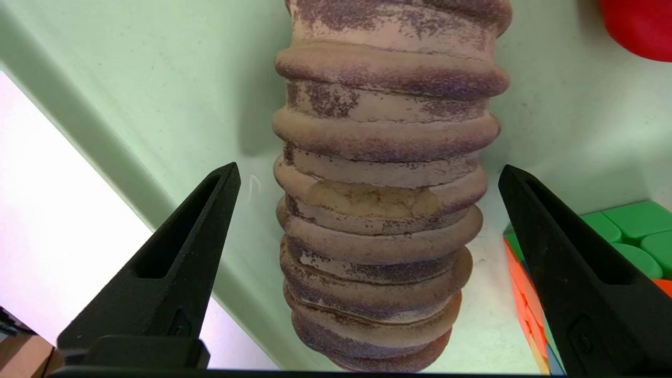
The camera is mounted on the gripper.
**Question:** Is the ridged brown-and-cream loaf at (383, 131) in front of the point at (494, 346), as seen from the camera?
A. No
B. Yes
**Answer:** B

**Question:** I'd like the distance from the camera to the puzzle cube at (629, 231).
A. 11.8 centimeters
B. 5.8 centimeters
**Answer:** A

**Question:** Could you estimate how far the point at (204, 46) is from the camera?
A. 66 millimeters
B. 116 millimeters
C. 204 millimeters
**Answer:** B

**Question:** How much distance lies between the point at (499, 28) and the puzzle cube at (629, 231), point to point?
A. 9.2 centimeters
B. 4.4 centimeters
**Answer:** A

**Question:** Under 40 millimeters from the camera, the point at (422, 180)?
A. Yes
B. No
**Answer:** B

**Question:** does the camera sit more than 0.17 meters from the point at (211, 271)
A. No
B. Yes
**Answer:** A

